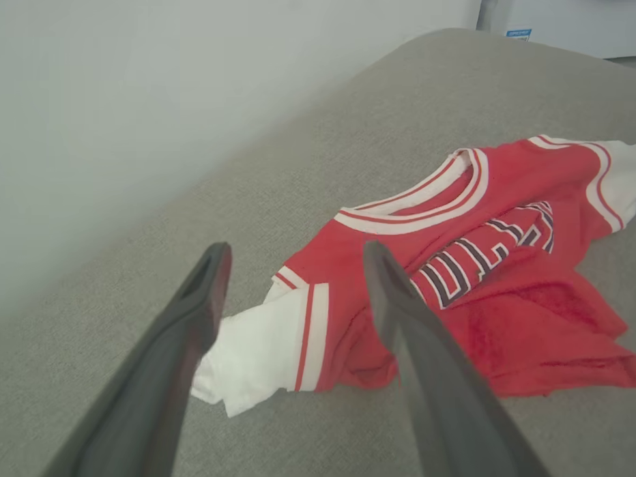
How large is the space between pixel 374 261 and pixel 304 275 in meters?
0.189

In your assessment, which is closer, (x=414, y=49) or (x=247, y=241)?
(x=247, y=241)

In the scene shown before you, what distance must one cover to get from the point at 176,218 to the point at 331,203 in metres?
0.185

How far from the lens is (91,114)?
438 millimetres

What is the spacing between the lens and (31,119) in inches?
15.46

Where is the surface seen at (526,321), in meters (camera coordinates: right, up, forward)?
(0.135, -0.053, 0.216)

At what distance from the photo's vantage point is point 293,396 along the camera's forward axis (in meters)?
0.242

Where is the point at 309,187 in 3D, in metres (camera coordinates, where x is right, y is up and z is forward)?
(-0.009, 0.057, 0.370)

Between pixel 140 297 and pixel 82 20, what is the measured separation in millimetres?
347

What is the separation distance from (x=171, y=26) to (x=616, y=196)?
562mm

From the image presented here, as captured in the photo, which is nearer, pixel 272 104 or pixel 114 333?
pixel 114 333

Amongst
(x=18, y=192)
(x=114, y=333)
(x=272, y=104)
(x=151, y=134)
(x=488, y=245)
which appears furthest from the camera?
(x=272, y=104)

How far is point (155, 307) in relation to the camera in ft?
1.012

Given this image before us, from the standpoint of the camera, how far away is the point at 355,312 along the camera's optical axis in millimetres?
238

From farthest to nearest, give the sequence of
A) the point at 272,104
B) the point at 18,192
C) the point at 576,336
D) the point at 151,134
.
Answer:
the point at 272,104
the point at 151,134
the point at 18,192
the point at 576,336

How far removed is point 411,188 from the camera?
33.8 centimetres

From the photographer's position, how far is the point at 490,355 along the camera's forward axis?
8.55 inches

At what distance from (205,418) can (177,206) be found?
252mm

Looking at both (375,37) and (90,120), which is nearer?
(90,120)

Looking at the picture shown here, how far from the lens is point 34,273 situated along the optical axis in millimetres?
492

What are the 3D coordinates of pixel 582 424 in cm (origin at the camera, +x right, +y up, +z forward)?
(17.6, -12.4, 21.9)

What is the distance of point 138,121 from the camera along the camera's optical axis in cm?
48.6

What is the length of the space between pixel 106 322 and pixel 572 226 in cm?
41.4
